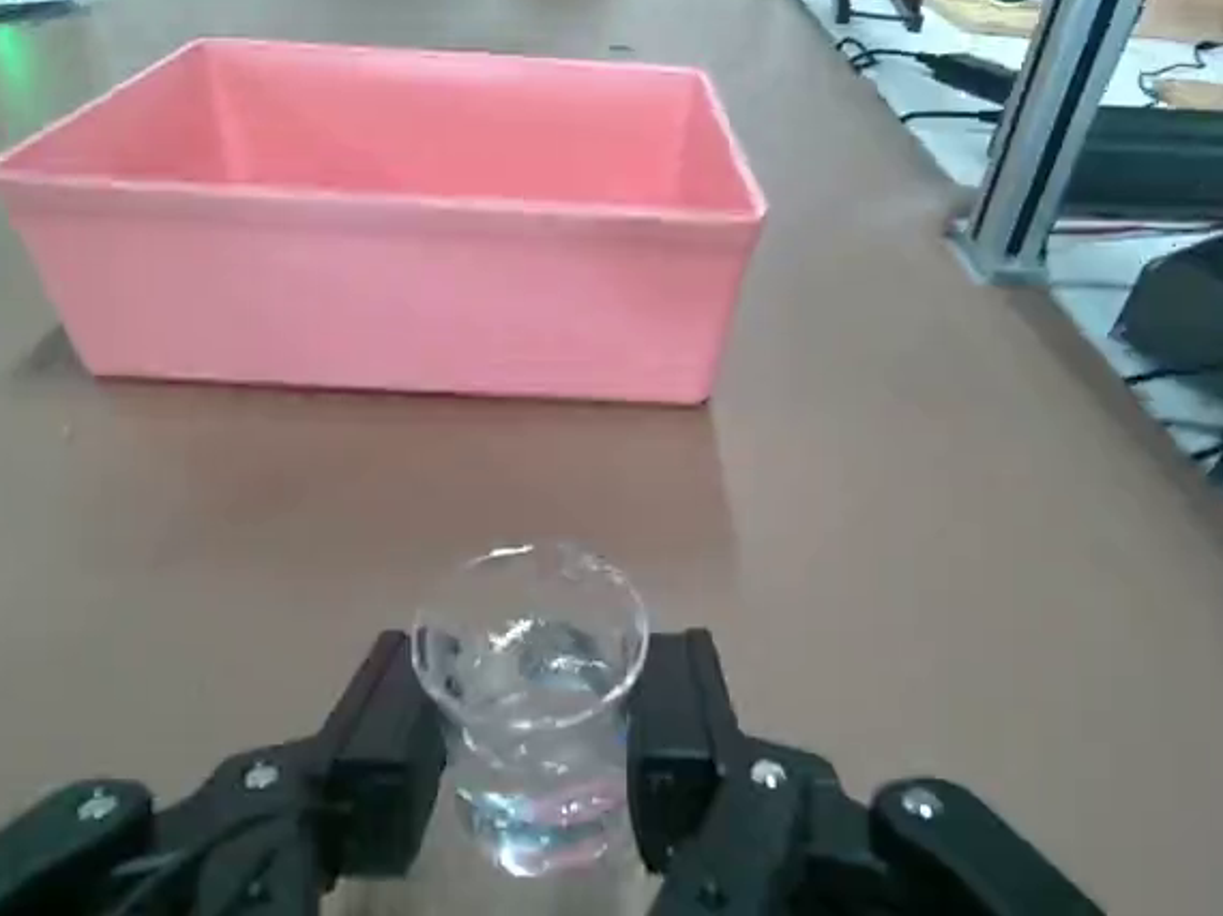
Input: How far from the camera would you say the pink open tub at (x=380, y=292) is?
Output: ~36.0 centimeters
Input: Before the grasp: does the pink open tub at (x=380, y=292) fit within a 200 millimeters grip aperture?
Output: No
